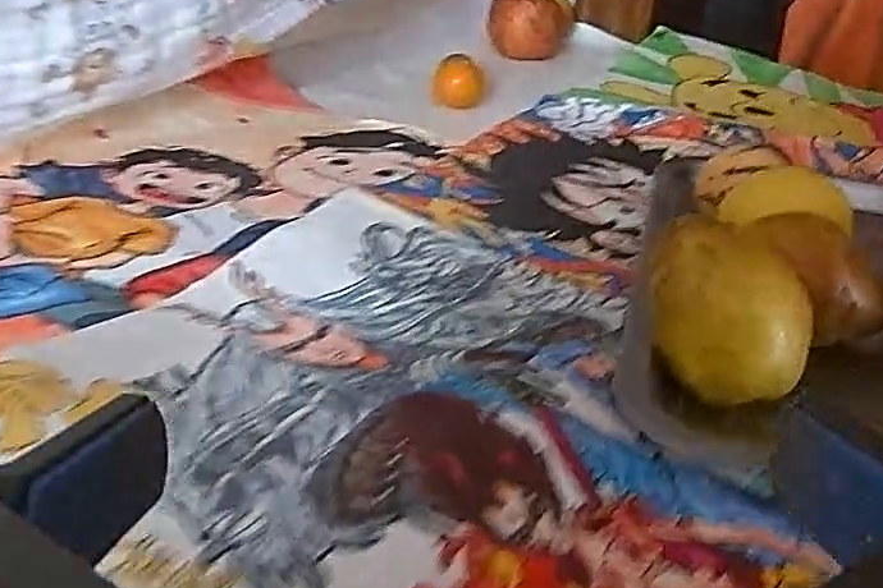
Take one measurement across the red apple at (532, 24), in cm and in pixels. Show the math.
True size ≈ 6.9 cm
Opposite edges: (491, 5), (566, 40)
Size in pixels = √((566 − 491)² + (40 − 5)²) = 83 px
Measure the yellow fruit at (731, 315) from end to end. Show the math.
True size ≈ 6.1 cm
Opposite edges: (731, 228), (731, 405)
Size in pixels = 405 − 228 = 177 px
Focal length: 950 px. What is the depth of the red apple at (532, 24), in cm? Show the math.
Distance = focal length × true size ÷ size in pixels = 950 × 6.9 ÷ 83 = 79.0 cm
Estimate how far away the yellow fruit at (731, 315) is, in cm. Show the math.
Distance = focal length × true size ÷ size in pixels = 950 × 6.1 ÷ 177 = 32.7 cm
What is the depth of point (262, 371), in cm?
29.5
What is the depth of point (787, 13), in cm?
102.5
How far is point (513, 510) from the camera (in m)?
0.239
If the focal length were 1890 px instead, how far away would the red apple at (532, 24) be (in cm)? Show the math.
Distance = focal length × true size ÷ size in pixels = 1890 × 6.9 ÷ 83 = 157.1 cm
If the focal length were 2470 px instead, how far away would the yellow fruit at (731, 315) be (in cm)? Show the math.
Distance = focal length × true size ÷ size in pixels = 2470 × 6.1 ÷ 177 = 85.1 cm
